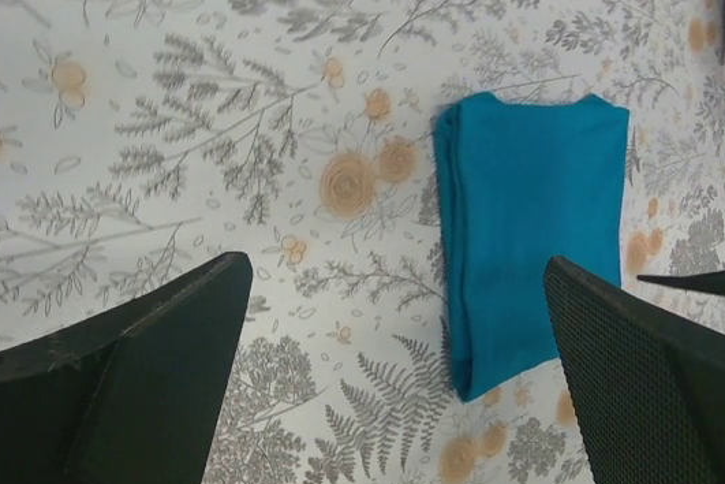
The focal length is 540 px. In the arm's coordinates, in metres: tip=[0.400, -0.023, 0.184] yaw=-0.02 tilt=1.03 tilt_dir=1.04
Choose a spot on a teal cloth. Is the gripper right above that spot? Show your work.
Teal cloth: pixel (531, 175)
Where the gripper would land: (197, 228)
Gap right in the picture ≈ 0.252 m
Gap up in the picture ≈ 0.030 m
Picture right, in the arm's axes = (cos(yaw), sin(yaw)) = (cos(-0.02), sin(-0.02)) = (1.000, -0.020)
Picture up, in the arm's axes = (-sin(yaw), cos(yaw)) = (0.020, 1.000)
Move = gap right × picture right + gap up × picture up = 0.252 × (1.000, -0.020) + 0.030 × (0.020, 1.000) = (0.253, 0.025) m
New position = tip + move = (0.400, -0.023) + (0.253, 0.025) = (0.653, 0.002) m
Distance to move = √(0.253² + 0.025²) = 0.254 m
Lined up (within 0.02 m)? 0.254 ≥ 0.02, so no
